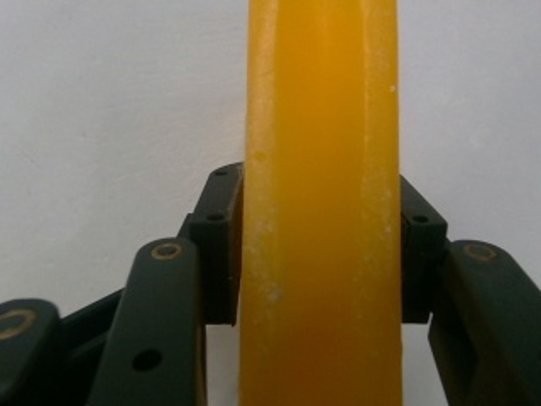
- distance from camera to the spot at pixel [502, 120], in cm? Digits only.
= 14.4
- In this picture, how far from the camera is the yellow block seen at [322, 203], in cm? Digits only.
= 7.5
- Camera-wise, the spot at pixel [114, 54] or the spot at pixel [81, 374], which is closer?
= spot at pixel [81, 374]
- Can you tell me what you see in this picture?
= A long, yellow-orange, waxy-looking bar stands upright in the view between the dark fingers of your gripper, against a plain pale background.
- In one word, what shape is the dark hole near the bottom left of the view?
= Round
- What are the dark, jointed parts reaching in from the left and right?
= Your gripper's fingers
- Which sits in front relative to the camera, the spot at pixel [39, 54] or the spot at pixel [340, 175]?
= spot at pixel [340, 175]
